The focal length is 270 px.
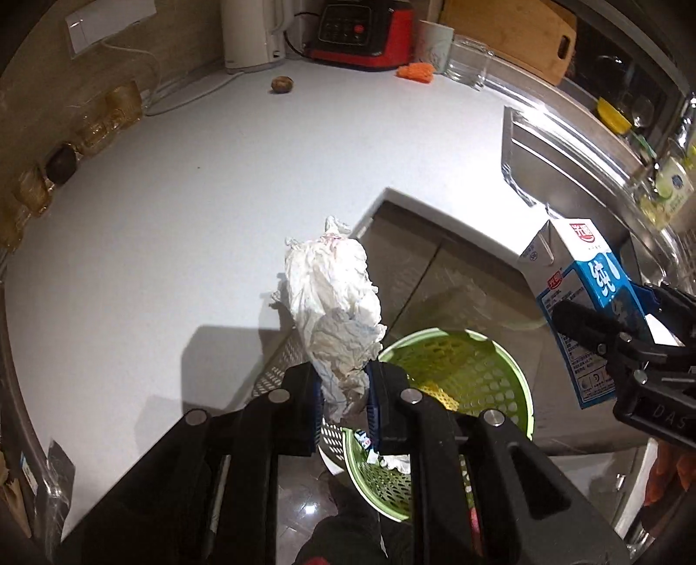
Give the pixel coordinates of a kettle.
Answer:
(252,34)

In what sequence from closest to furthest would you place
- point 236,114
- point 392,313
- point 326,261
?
point 326,261, point 236,114, point 392,313

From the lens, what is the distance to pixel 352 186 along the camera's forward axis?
230 millimetres

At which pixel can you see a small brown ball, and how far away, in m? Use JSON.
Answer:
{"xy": [281, 83], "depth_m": 0.330}

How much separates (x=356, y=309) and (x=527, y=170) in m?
0.661

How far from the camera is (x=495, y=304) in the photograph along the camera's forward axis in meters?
0.287

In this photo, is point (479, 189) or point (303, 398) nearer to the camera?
point (303, 398)

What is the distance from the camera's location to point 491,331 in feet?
1.102

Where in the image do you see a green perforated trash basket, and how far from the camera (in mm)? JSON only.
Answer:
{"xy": [491, 374], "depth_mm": 344}

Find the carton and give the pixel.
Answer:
[578, 295]

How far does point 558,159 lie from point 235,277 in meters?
0.700

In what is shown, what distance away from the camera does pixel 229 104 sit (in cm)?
33.0

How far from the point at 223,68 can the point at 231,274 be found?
0.658 metres

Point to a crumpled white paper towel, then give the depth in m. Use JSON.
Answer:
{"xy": [335, 299], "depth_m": 0.105}

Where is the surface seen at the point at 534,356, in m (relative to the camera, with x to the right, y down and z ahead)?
(0.286, 0.111, 0.314)

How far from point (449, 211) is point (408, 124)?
166 mm

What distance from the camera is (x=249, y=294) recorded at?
174 millimetres

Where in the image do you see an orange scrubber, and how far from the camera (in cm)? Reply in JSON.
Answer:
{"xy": [414, 70], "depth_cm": 39.7}

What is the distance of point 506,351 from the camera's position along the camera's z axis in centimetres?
31.4

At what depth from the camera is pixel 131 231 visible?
19.9cm

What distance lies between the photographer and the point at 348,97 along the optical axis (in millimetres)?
341

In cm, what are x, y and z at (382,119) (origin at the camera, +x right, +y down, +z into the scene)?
(5.2, -21.4, 30.4)

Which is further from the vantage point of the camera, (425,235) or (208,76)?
(208,76)
